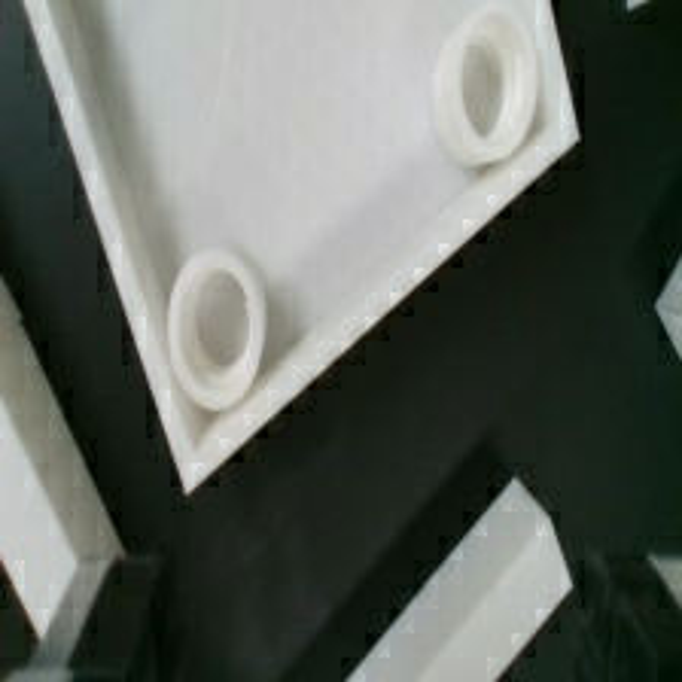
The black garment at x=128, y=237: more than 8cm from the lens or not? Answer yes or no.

I can't see the black garment here.

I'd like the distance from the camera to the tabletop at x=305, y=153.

Somewhere near 19.6cm.

